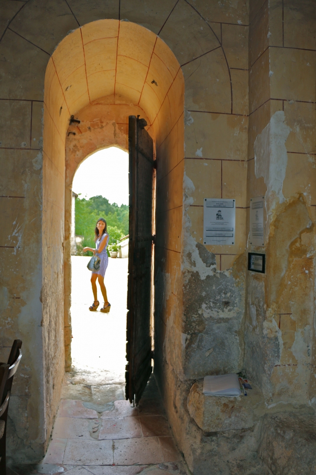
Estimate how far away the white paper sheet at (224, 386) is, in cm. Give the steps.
Endpoints: (203, 384), (239, 384)
Real span ≈ 24.3 cm
Apparent span = 239 - 203 = 36 px
Focal length ≈ 340 px
Depth = focal length · real span / apparent span = 340 · 24.3 / 36 = 229.5 cm
